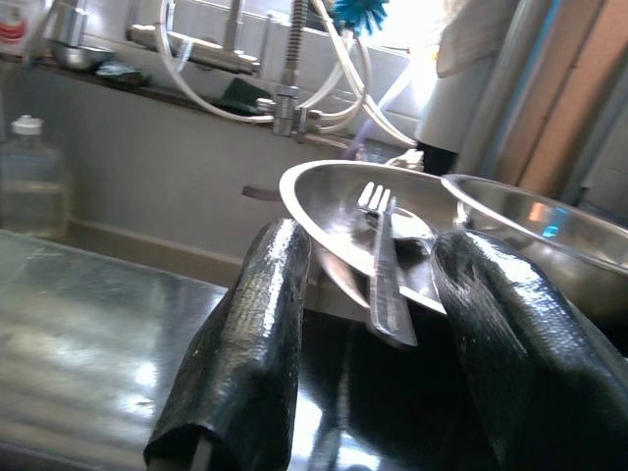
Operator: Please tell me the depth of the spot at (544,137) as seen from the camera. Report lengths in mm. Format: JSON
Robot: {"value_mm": 340}
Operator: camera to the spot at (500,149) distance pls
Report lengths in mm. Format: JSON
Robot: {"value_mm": 354}
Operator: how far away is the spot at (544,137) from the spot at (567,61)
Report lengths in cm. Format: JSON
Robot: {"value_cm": 6}
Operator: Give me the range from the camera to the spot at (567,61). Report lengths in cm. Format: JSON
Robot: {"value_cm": 32}
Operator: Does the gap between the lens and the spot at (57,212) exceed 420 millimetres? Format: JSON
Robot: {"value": true}
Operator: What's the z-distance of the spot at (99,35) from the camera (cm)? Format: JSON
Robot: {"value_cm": 57}
